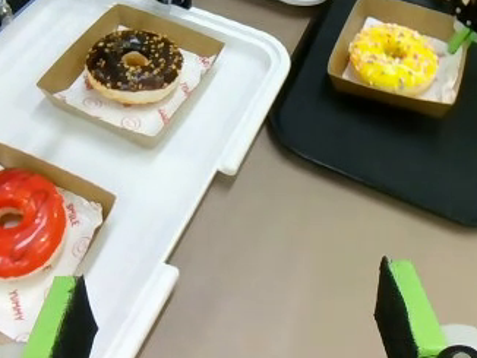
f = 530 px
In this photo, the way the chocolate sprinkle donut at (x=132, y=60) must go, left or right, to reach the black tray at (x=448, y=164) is right.
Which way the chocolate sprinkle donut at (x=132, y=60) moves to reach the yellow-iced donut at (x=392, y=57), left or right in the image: right.
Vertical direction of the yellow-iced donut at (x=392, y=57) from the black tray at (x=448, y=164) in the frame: up
